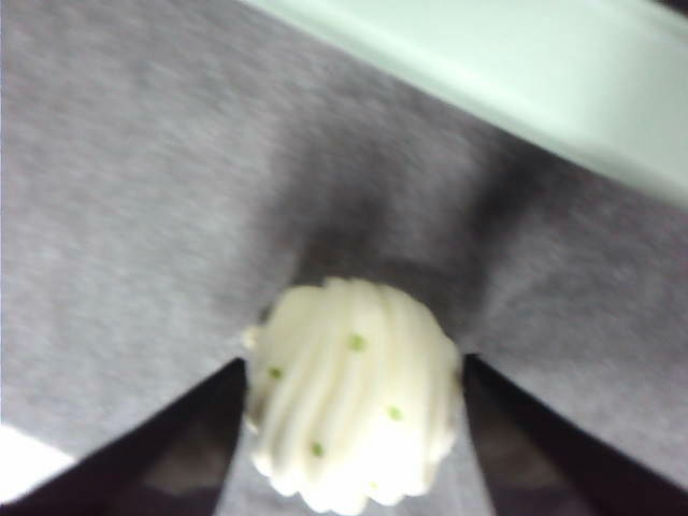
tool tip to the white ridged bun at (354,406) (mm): 26
